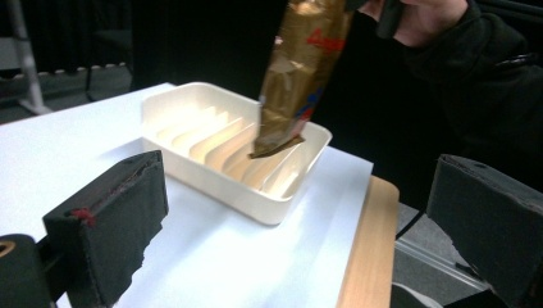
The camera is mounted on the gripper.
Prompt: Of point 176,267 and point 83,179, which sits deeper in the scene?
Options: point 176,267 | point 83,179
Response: point 83,179

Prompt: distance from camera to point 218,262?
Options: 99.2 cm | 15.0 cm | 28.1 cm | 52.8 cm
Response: 28.1 cm

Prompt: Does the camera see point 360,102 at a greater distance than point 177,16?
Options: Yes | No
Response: No

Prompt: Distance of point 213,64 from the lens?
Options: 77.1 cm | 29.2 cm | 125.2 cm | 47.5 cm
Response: 125.2 cm

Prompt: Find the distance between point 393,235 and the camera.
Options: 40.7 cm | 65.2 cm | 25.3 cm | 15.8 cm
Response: 40.7 cm

